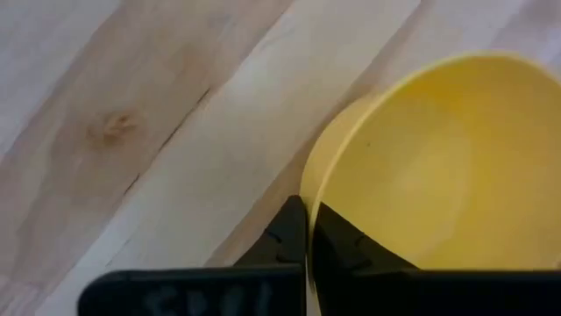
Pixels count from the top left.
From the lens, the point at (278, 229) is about 0.077 m away.
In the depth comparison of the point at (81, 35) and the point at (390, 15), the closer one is the point at (81, 35).
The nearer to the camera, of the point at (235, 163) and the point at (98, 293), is the point at (98, 293).
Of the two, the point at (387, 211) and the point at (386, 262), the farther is the point at (387, 211).
